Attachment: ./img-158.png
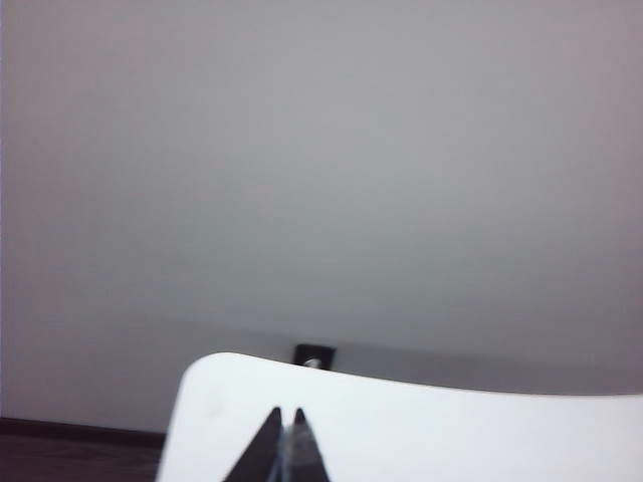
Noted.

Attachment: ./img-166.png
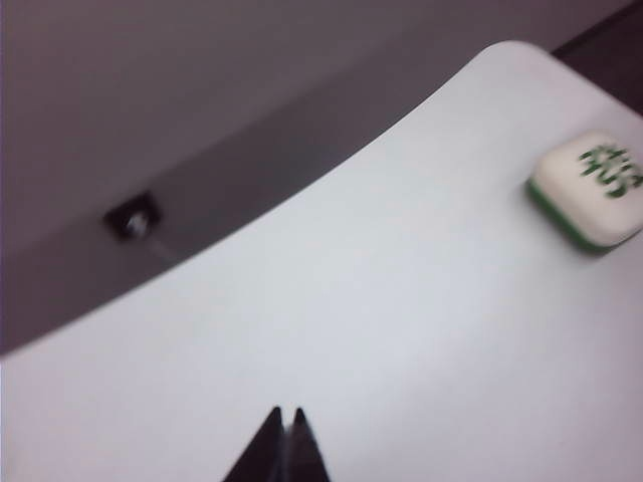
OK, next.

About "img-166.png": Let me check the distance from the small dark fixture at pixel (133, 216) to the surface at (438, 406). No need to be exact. about 718 mm
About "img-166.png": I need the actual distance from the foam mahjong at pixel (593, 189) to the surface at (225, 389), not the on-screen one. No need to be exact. about 371 mm
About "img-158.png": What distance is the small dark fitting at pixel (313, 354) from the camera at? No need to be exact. about 1045 mm
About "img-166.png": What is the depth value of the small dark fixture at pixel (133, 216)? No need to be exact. about 888 mm
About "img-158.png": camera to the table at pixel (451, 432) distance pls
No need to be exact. about 532 mm
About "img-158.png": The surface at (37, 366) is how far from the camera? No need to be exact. about 1088 mm
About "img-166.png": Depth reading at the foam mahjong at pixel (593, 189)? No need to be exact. about 412 mm
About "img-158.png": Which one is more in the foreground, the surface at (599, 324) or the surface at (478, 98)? the surface at (478, 98)
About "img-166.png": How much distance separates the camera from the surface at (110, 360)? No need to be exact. about 413 mm
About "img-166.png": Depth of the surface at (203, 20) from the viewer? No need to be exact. about 678 mm
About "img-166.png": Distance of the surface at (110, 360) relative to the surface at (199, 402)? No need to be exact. about 94 mm
